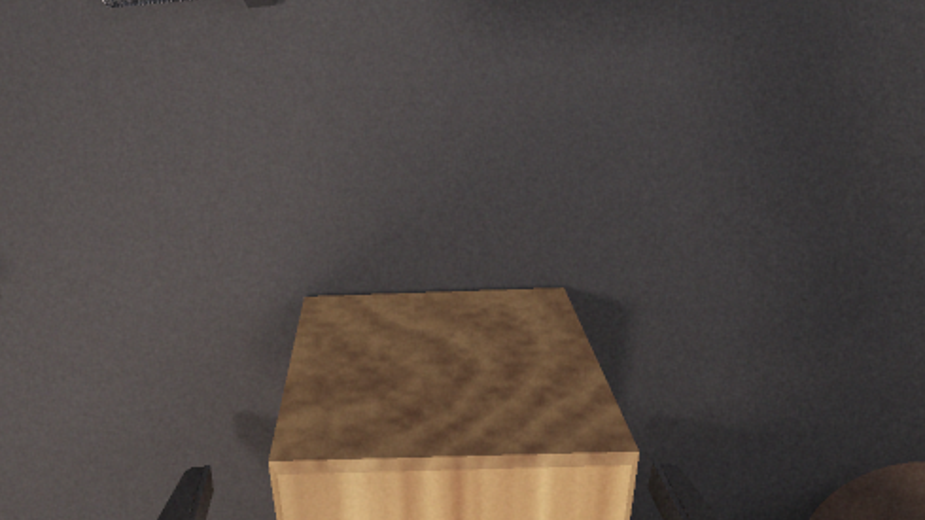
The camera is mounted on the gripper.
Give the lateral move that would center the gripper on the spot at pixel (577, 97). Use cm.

right: 2.0 centimetres

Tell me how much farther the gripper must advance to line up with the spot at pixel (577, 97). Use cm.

1.4 centimetres

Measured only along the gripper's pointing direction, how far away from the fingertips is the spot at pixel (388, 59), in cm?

1.5 centimetres

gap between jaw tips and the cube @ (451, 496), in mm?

34 millimetres

